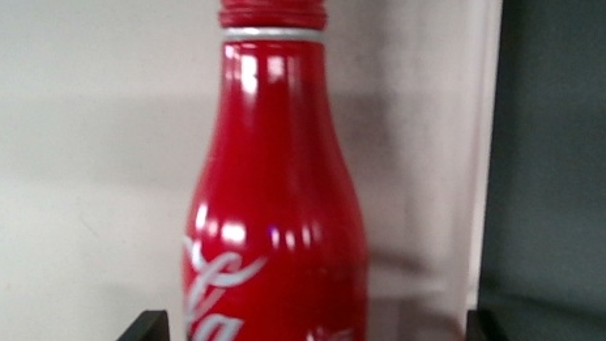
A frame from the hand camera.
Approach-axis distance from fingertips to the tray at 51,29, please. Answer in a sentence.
Projected onto the approach axis, the distance from the fingertips to the tray at 51,29 comes to 40 millimetres.

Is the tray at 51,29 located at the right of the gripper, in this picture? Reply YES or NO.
NO

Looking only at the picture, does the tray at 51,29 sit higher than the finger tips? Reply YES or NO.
YES.

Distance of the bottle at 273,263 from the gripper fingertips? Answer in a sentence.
Measured from the fingertips, the bottle at 273,263 is 42 millimetres away.

